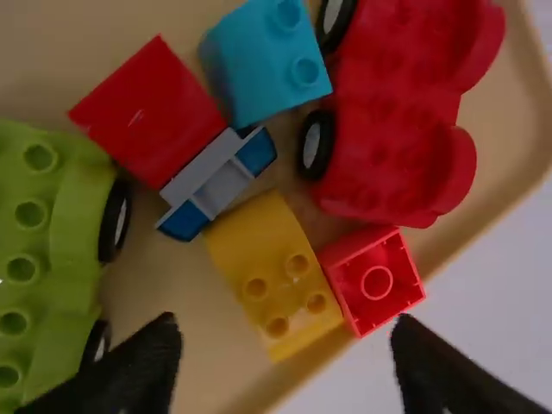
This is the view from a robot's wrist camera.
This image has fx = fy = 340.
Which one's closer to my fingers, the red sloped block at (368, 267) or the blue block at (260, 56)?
The red sloped block.
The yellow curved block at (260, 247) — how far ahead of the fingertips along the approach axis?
1 in.
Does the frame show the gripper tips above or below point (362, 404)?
Above.
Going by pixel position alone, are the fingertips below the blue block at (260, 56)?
Yes.
